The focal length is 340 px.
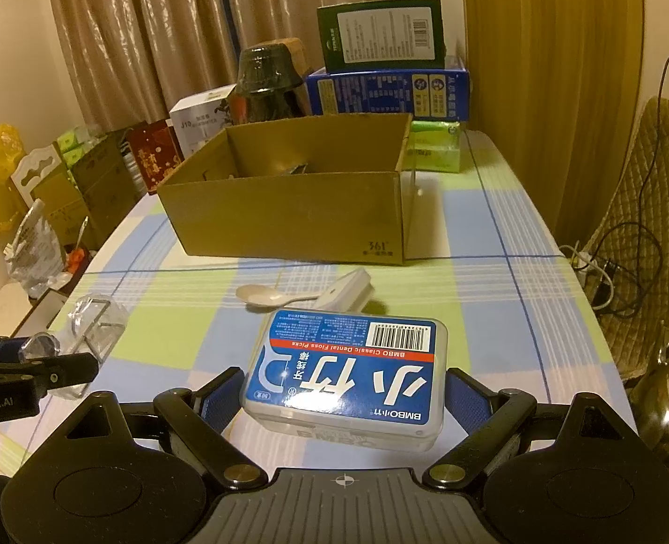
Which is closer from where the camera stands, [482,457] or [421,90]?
[482,457]

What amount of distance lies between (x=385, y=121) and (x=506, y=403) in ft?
1.634

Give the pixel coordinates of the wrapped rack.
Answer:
[95, 324]

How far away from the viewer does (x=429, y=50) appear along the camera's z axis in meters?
0.460

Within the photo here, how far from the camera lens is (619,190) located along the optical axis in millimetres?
655

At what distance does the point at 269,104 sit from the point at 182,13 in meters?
1.213

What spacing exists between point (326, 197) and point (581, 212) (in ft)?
2.811

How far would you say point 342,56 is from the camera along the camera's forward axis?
503 millimetres

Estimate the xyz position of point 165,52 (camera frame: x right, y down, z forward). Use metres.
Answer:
(-0.800, -1.042, 1.273)

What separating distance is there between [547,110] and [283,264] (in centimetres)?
71.0

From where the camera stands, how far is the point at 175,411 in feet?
0.257

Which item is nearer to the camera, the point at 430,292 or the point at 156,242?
the point at 430,292

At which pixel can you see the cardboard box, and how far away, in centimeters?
[294, 197], 39.3 centimeters

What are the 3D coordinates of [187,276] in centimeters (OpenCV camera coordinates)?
(-21.5, 0.5, 48.3)

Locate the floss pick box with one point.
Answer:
(347,376)

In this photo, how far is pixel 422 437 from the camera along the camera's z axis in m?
0.104

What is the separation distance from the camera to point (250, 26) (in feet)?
4.080

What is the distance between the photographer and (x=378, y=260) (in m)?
0.429

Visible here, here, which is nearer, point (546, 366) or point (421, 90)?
point (546, 366)

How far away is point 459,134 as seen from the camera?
53.2cm
